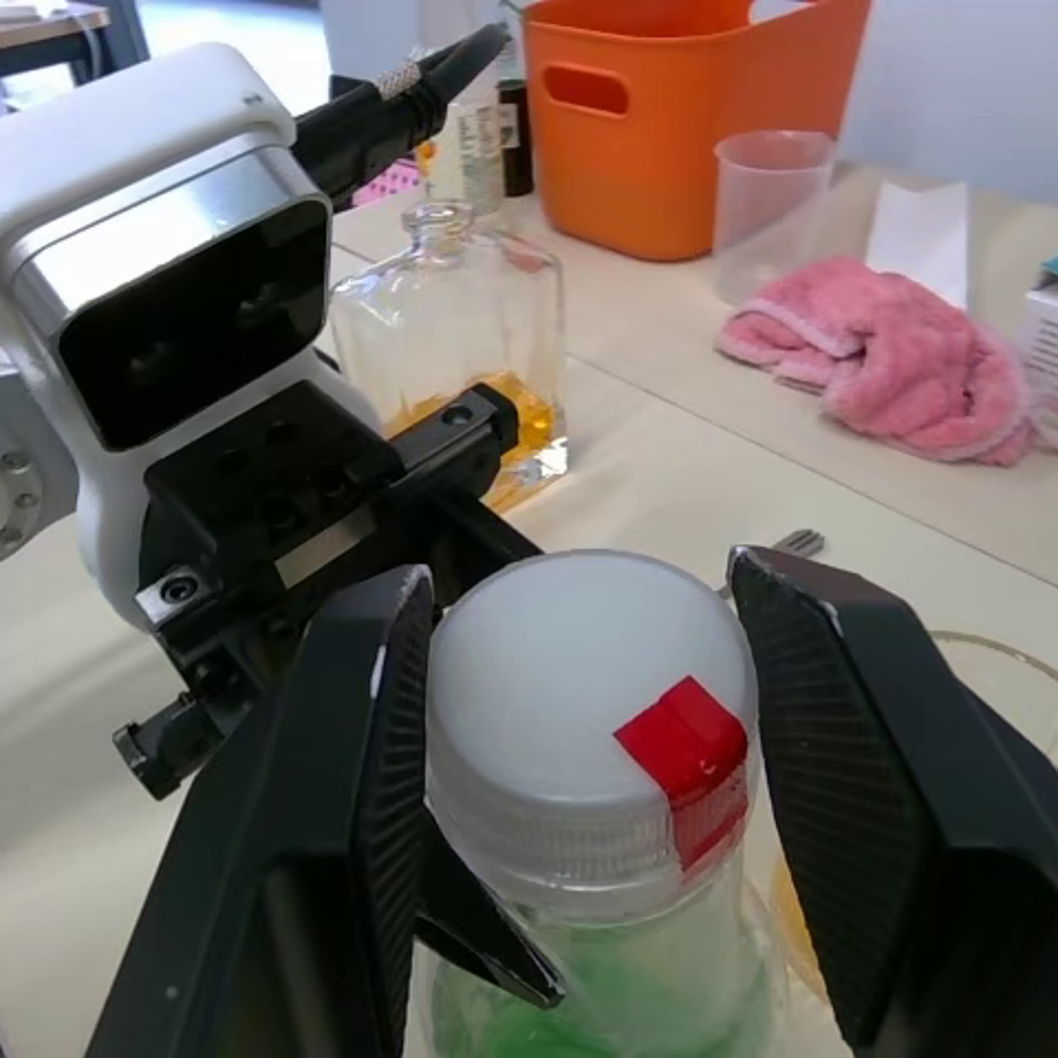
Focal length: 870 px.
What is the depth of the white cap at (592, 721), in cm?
9.7
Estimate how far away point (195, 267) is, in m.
0.11
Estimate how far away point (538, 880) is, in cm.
9.5
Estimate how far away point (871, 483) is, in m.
0.41
